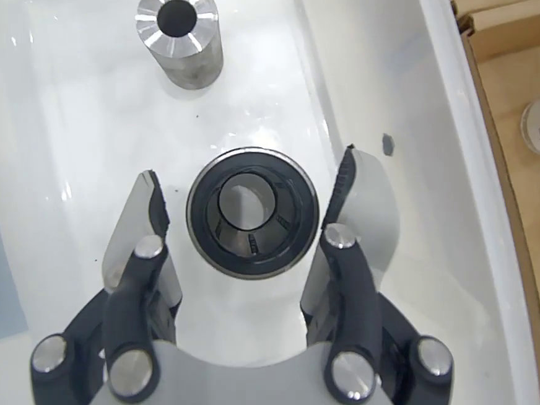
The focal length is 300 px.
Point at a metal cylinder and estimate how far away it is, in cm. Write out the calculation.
Position in the image: (176, 15)
Endpoints: (141, 39), (219, 29)
Span in pixels = √((219 − 141)² + (39 − 29)²) = 79 px
Physical span ≈ 3.5 cm
Depth = focal length × physical span ÷ span in pixels = 300 × 3.5 ÷ 79 = 13.3 cm
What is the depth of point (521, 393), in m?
0.099
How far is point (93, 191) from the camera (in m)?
0.179
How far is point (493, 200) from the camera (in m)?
0.093
